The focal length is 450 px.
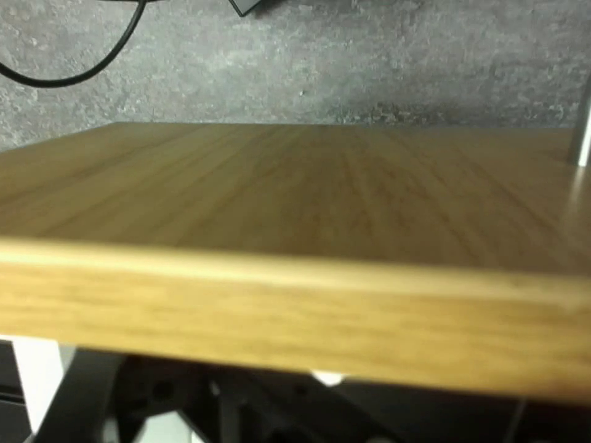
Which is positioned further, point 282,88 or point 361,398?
point 282,88

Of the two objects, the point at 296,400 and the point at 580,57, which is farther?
the point at 580,57

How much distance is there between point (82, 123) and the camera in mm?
913

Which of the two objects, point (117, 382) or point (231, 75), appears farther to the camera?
point (231, 75)

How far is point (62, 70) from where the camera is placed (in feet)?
2.896

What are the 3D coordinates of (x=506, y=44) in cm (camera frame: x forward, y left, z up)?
(79.2, -35.6, 30.0)

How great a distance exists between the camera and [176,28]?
836mm

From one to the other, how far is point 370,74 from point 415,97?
0.303 feet

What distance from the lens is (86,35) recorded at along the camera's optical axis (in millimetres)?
856

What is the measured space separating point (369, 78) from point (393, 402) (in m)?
0.802

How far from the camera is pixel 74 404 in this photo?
0.085m

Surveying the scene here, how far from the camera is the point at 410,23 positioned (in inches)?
31.31

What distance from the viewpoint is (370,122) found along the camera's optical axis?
85.6 cm

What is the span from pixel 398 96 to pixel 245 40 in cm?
29.9

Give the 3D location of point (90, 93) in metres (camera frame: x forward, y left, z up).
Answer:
(0.891, 0.417, 0.261)

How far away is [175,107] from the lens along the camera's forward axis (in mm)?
884

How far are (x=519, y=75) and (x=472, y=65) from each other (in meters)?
0.080

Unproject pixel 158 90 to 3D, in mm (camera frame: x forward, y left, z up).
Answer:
(876, 271, 259)

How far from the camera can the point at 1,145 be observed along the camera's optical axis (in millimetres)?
946

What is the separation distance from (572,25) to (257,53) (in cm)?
52.6

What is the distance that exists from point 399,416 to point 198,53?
86.2 centimetres
